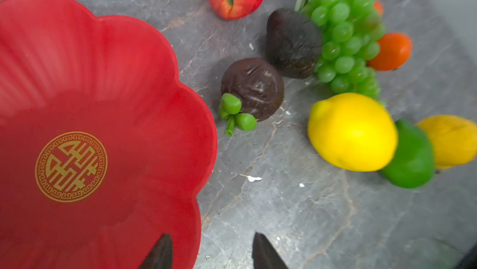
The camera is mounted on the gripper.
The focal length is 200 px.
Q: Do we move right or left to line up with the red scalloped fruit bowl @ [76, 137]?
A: Left
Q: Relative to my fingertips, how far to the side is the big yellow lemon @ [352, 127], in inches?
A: 5.1 in to the right
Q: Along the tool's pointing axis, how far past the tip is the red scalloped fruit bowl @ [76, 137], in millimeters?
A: 105 mm
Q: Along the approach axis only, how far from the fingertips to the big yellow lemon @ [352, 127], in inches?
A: 3.9 in
